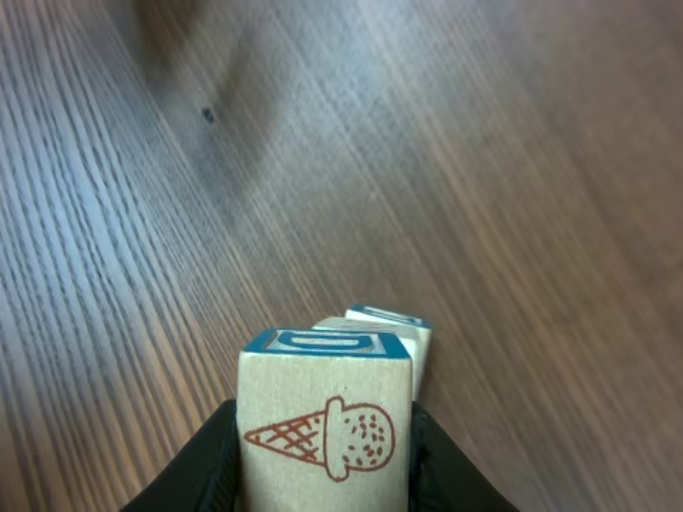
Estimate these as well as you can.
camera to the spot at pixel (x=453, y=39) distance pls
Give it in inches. 7.5 inches
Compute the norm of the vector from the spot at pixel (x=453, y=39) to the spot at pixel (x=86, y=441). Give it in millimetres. 241 millimetres
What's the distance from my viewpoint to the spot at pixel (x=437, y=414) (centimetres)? 18.5 centimetres
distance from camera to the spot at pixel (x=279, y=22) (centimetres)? 20.1 centimetres
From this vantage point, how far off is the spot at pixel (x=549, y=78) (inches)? 7.2 inches
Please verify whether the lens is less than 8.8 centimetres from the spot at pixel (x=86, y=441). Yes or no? no
